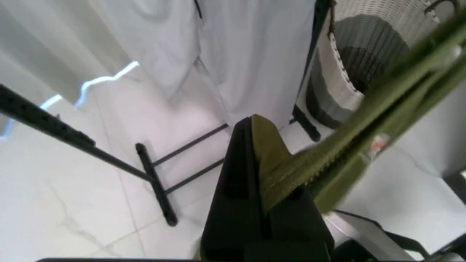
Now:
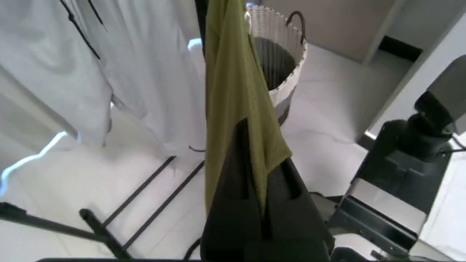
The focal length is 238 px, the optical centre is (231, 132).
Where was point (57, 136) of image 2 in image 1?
[131, 64]
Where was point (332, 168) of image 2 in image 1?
[400, 195]
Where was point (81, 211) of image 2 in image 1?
[137, 144]
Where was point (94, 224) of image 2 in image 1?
[145, 161]
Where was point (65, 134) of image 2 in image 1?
[138, 64]
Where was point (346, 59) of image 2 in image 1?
out of view
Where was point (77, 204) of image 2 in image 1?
[135, 137]
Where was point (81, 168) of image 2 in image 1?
[145, 103]
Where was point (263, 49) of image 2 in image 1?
[374, 32]
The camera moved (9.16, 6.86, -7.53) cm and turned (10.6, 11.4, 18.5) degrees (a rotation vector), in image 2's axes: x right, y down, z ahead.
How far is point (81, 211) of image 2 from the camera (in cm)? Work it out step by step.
Match in image 1: (137, 144)
Lens distortion: small
Corrected for the turn = (137, 144) rotated by (-10.6, -11.4, -18.5) degrees = (90, 235)
Disparity in y = 235 - 211 = 24 px
Pixels from centre = 235 - 132 = 103 px
Depth = (focal length * move down - pixels from centre * move ahead) / disparity = (238 * 6.86 - 103 * (-7.53)) / 24 = (1632.68 - (-775.59)) / 24 = 2408.27 / 24 = 100.3 cm
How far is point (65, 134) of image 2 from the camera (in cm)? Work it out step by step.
Match in image 1: (138, 64)
Lens distortion: small
Corrected for the turn = (138, 64) rotated by (-10.6, -11.4, -18.5) degrees = (70, 148)
Disparity in y = 148 - 134 = 14 px
Pixels from centre = 148 - 132 = 16 px
Depth = (focal length * move down - pixels from centre * move ahead) / disparity = (238 * 6.86 - 16 * (-7.53)) / 14 = (1632.68 - (-120.48)) / 14 = 1753.16 / 14 = 125.2 cm
